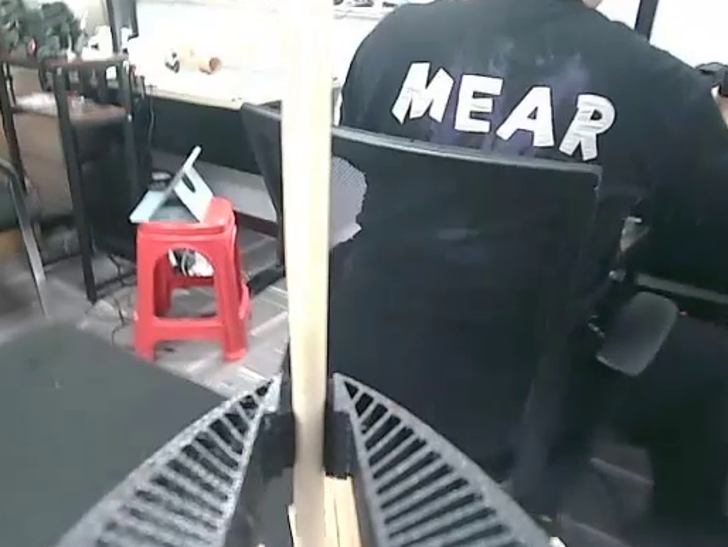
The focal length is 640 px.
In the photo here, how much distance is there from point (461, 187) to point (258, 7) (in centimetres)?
197.2

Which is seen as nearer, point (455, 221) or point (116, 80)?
point (455, 221)

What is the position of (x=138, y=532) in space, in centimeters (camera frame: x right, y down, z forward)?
(-3.0, 3.5, 8.6)

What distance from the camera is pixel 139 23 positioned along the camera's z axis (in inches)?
100.71

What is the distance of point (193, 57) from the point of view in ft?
7.026

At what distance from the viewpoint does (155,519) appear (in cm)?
8.8

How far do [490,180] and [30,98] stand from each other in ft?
5.508

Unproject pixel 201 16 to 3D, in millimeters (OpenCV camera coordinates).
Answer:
(-618, -979, 2450)

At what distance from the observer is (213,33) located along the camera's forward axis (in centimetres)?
245.7

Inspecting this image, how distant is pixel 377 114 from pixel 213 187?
158.5cm

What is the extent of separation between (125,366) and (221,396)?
0.103 metres

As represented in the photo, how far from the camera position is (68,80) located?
180.3 cm

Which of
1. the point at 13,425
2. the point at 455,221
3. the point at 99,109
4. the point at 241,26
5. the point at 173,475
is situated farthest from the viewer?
the point at 241,26

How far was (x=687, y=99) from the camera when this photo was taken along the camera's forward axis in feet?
2.356

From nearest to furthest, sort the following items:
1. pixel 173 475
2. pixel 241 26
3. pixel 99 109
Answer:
1. pixel 173 475
2. pixel 99 109
3. pixel 241 26

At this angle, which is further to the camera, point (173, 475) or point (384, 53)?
point (384, 53)

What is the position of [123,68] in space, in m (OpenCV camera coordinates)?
(-0.706, -0.602, 1.886)

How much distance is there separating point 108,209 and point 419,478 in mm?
2154

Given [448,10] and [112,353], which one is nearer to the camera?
[112,353]

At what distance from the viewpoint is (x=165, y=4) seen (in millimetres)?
2488

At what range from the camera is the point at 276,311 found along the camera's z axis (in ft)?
6.503

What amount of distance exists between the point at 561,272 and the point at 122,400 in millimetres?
454

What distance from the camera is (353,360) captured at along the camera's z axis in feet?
2.760
